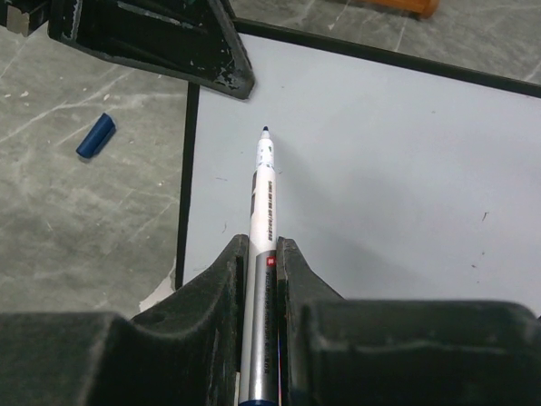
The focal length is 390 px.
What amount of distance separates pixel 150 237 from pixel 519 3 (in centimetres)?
53.9

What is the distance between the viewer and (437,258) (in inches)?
10.93

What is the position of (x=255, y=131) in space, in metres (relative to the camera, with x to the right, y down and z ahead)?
(-0.008, -0.039, 0.214)

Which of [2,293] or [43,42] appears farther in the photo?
[43,42]

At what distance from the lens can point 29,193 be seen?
32.6 centimetres

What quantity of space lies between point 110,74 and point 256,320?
1.078ft

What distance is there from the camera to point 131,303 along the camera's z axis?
317mm

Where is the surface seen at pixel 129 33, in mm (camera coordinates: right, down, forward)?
(-60, -72, 168)

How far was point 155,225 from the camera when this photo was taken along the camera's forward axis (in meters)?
0.337

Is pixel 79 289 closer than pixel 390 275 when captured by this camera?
No

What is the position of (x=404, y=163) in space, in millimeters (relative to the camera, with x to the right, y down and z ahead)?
(78, -23, 227)

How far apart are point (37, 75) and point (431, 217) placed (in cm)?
35.1

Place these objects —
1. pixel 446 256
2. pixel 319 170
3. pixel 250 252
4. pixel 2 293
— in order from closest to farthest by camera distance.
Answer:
pixel 250 252 → pixel 319 170 → pixel 446 256 → pixel 2 293

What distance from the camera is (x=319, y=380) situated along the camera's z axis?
3.8 centimetres

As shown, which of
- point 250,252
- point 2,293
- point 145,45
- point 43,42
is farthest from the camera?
point 43,42

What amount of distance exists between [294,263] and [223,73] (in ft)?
0.360

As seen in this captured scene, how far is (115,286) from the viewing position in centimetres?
31.9

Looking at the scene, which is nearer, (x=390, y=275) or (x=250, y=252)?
(x=250, y=252)

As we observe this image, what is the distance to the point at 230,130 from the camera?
0.213 m

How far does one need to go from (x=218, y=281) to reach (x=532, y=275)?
11.21 inches

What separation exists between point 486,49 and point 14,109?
508mm

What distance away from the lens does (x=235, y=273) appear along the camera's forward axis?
11.7 cm

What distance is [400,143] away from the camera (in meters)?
0.218
